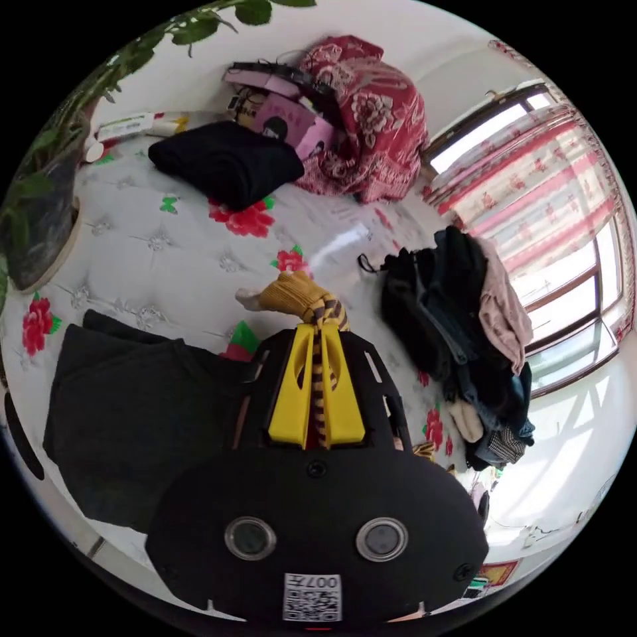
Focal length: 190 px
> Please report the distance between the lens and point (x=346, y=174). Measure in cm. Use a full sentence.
The depth of point (x=346, y=174) is 59.1 centimeters.
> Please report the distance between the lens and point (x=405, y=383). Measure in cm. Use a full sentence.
The depth of point (x=405, y=383) is 49.6 centimeters.
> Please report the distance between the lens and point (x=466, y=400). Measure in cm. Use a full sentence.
The depth of point (x=466, y=400) is 56.0 centimeters.
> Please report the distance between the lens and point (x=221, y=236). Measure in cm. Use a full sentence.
The depth of point (x=221, y=236) is 30.6 centimeters.
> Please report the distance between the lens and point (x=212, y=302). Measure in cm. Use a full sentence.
The depth of point (x=212, y=302) is 26.0 centimeters.
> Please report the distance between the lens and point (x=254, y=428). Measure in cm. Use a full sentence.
The depth of point (x=254, y=428) is 6.1 centimeters.
